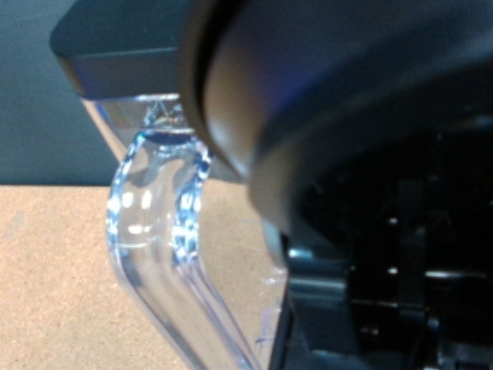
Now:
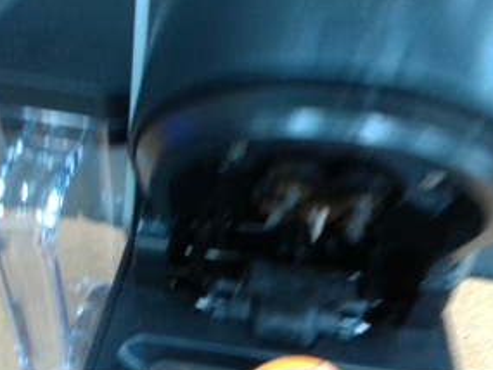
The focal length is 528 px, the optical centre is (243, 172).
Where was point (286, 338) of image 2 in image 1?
out of view
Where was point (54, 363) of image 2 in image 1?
out of view
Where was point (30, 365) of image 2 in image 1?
out of view
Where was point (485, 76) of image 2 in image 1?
out of view
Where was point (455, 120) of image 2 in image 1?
out of view
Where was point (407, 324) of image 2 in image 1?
out of view
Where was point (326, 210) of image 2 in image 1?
out of view
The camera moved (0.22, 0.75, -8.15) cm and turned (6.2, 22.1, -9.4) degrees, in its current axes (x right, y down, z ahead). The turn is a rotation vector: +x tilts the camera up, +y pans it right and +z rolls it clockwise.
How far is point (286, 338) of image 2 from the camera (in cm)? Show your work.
In image 1: out of view, so can't triangulate
Depth by eye ≈ 17.3 cm
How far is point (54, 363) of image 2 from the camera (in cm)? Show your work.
In image 1: out of view, so can't triangulate
Depth by eye ≈ 26.1 cm
